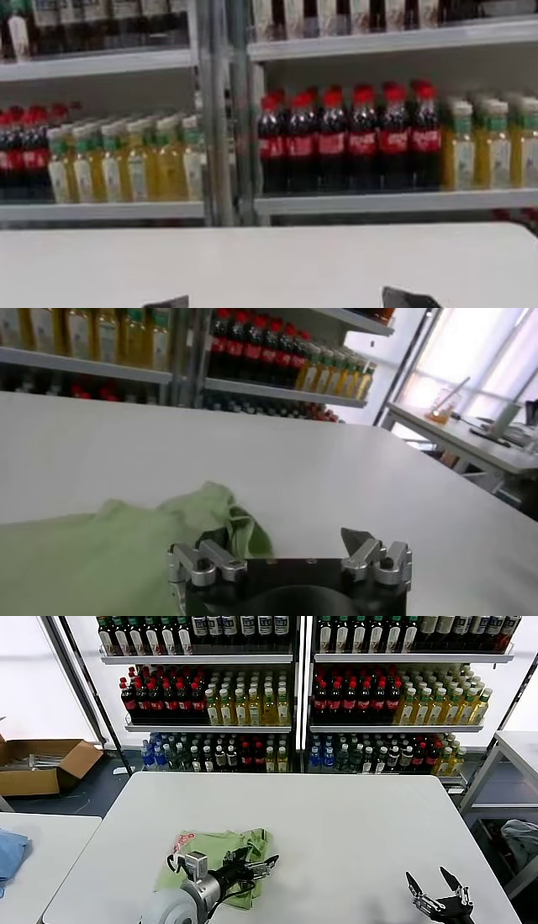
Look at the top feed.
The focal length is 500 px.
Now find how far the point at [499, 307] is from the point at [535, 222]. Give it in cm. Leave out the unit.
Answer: 88.1
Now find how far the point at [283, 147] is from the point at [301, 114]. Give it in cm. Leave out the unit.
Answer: 8.6
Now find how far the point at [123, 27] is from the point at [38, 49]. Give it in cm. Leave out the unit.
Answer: 24.3
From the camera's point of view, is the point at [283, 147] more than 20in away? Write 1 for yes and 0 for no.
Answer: 1
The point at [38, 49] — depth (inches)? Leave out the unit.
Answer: 50.7
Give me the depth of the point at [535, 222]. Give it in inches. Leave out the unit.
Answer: 47.8
